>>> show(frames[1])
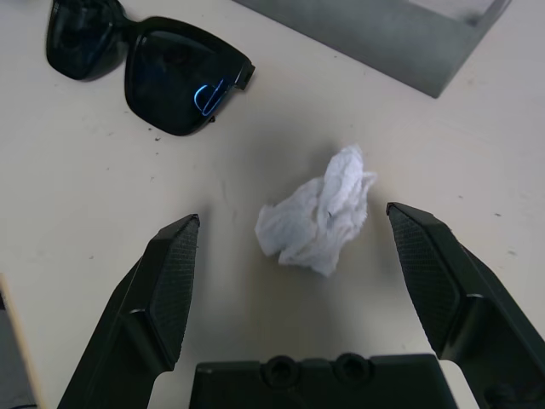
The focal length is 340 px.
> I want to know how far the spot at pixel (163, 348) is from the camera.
8.6 cm
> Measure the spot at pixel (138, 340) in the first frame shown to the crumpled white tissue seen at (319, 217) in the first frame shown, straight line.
8.8 cm
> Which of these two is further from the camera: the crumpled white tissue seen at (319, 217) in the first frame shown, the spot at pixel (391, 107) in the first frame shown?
The spot at pixel (391, 107) in the first frame shown
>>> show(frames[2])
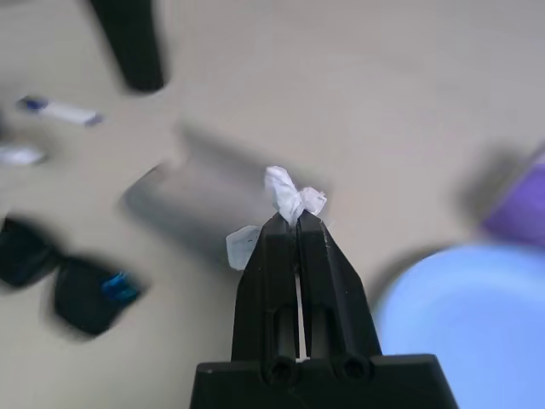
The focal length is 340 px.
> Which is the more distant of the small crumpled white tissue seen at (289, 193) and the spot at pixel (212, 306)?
The spot at pixel (212, 306)
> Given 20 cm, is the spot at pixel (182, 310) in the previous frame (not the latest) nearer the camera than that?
Yes
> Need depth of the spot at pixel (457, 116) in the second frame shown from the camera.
37.9 cm
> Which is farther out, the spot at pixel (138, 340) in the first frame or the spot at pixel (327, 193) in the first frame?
The spot at pixel (327, 193) in the first frame
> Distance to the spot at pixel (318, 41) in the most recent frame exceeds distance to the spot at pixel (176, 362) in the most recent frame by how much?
25.5 cm
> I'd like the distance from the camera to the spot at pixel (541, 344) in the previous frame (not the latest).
6.2 cm
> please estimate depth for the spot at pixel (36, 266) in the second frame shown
25.6 cm
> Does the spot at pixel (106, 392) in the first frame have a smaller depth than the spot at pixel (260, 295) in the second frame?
Yes
